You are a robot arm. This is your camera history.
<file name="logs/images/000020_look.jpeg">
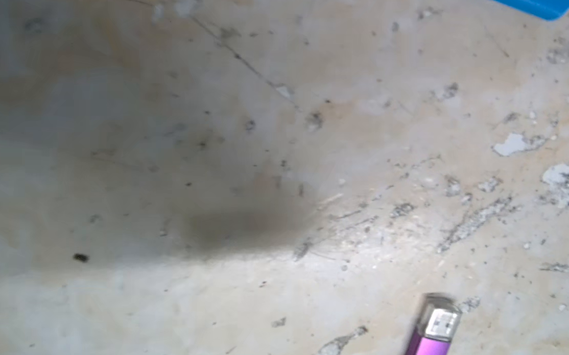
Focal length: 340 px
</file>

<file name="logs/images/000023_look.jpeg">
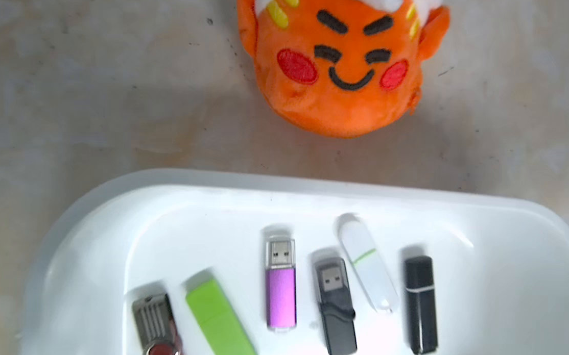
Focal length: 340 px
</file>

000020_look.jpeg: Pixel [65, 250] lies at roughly 0.14 metres from the camera.
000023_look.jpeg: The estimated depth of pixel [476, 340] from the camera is 0.20 metres.
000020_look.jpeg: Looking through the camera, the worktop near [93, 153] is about 0.13 metres away.
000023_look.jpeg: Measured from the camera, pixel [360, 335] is 0.20 metres away.
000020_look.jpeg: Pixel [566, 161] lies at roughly 0.14 metres from the camera.
